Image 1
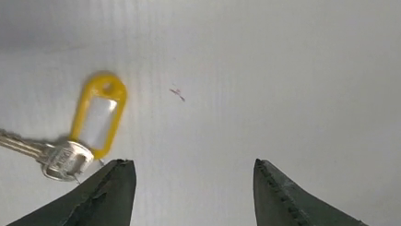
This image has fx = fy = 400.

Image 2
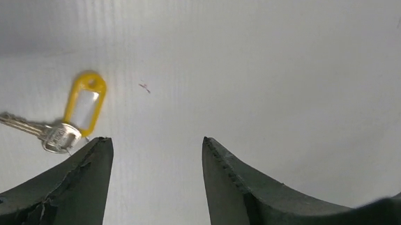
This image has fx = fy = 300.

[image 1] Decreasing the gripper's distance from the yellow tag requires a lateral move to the left.
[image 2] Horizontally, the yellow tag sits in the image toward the left.
